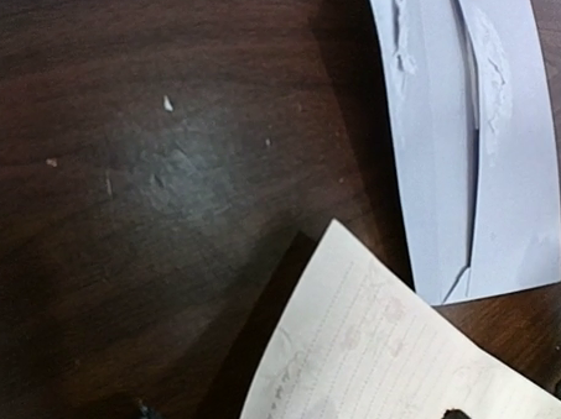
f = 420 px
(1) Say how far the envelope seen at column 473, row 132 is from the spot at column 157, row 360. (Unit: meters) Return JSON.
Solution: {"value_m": 0.161}
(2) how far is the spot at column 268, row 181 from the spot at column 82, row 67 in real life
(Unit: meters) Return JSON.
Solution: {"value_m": 0.069}
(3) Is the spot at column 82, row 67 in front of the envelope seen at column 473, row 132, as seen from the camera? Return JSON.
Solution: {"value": true}
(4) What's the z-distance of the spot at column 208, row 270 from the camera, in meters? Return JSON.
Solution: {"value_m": 0.124}
